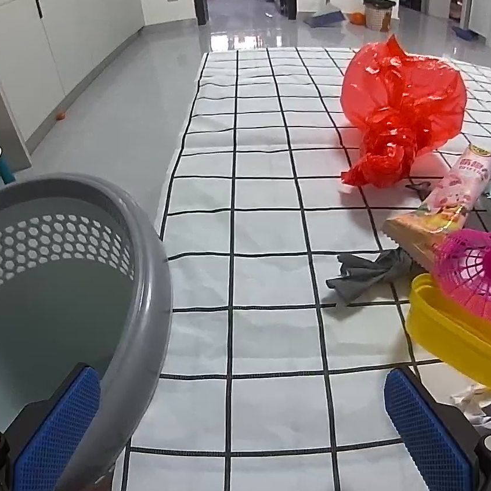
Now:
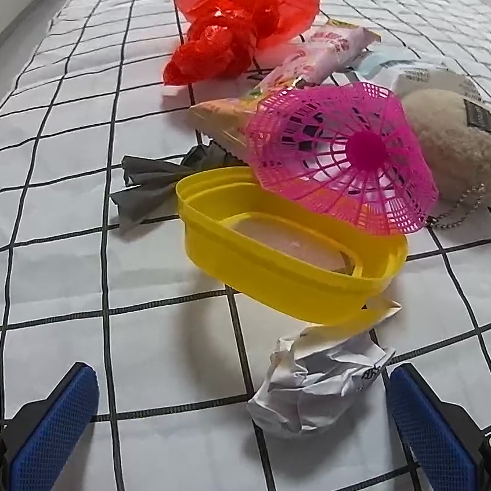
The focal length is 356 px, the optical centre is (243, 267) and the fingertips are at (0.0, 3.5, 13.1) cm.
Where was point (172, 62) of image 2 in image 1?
[359, 169]
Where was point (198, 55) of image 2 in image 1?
[382, 169]
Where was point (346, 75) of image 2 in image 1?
[486, 199]
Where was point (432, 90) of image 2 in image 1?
out of view
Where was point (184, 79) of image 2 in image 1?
[360, 182]
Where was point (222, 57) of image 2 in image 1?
[397, 172]
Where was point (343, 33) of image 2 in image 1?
[483, 163]
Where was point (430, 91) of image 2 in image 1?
out of view
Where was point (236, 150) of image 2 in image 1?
[421, 260]
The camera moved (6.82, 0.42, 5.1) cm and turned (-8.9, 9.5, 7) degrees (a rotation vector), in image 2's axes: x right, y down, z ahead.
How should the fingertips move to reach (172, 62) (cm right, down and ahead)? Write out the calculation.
Match in image 1: (359, 169)
Lens distortion: too large to triangulate
Estimated depth ~ 17.0 cm
Right of the camera ~ -3.9 cm
Down from the camera ~ -11.3 cm
Offset = (right, down, depth) - fingertips = (-3.9, -11.3, 17.0) - (0.0, 3.5, 13.1) = (-3.9, -14.8, 3.9) cm
Would the fingertips close on that exact spot? no
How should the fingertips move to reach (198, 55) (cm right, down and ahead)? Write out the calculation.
Match in image 1: (382, 169)
Lens distortion: too large to triangulate
Estimated depth ~ 16.2 cm
Right of the camera ~ -2.3 cm
Down from the camera ~ -11.1 cm
Offset = (right, down, depth) - fingertips = (-2.3, -11.1, 16.2) - (0.0, 3.5, 13.1) = (-2.3, -14.6, 3.1) cm
Would the fingertips close on that exact spot? no
